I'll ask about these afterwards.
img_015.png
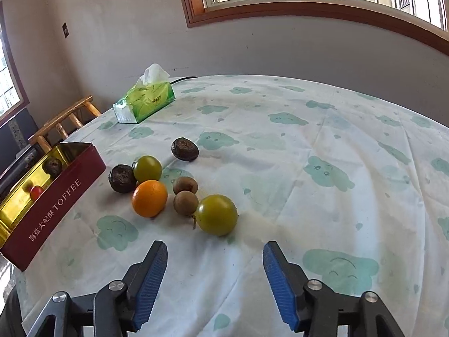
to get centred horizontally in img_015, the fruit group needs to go right.
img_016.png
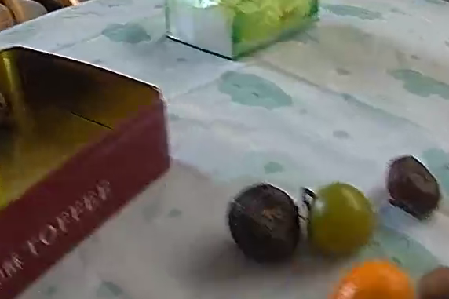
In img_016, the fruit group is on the right.
